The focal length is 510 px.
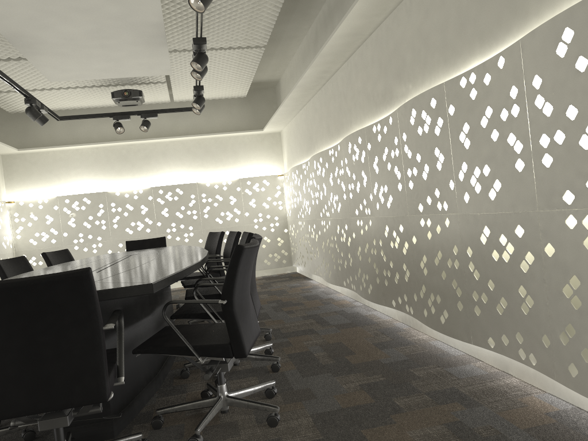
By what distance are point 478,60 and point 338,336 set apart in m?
1.92

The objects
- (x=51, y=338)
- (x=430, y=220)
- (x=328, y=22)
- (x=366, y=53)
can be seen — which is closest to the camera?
(x=51, y=338)

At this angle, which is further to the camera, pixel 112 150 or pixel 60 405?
pixel 112 150

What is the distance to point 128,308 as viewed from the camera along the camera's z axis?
7.98 feet

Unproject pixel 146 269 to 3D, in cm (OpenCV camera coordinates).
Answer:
(-75, 25, 257)

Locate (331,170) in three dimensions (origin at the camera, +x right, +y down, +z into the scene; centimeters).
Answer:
(34, -46, 470)

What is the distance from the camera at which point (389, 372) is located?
8.42 feet

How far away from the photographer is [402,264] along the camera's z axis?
328cm

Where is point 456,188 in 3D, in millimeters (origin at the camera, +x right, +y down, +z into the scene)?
(797, -156, 2501)

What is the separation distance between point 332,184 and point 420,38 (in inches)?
78.2

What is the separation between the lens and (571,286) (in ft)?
5.90

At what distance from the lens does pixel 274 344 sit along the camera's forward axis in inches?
133

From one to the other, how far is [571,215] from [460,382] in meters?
0.93

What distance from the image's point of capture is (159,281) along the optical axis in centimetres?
197

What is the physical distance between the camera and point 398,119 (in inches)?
121

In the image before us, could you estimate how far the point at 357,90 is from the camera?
3942 mm

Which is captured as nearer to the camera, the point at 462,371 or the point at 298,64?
the point at 462,371

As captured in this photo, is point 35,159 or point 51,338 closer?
point 51,338

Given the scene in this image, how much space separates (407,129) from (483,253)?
37.7 inches

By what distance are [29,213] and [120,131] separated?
2.18 meters

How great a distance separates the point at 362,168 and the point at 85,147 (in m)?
4.46

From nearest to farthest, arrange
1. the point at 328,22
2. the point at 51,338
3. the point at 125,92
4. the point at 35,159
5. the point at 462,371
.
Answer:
the point at 51,338
the point at 462,371
the point at 328,22
the point at 125,92
the point at 35,159

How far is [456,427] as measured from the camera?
1.88 meters
